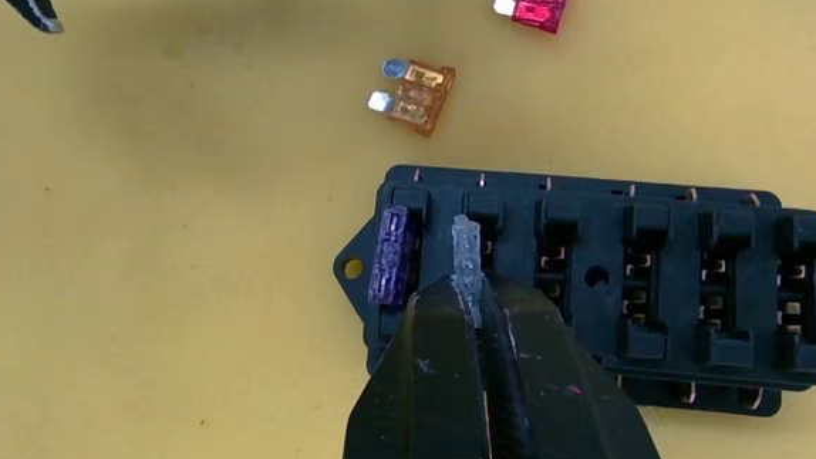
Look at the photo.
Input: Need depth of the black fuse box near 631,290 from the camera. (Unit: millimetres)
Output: 122 millimetres
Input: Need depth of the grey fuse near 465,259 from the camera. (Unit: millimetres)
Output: 103 millimetres
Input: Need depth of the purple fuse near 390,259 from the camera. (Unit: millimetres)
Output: 121 millimetres
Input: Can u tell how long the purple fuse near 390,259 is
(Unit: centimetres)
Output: 2.2 centimetres
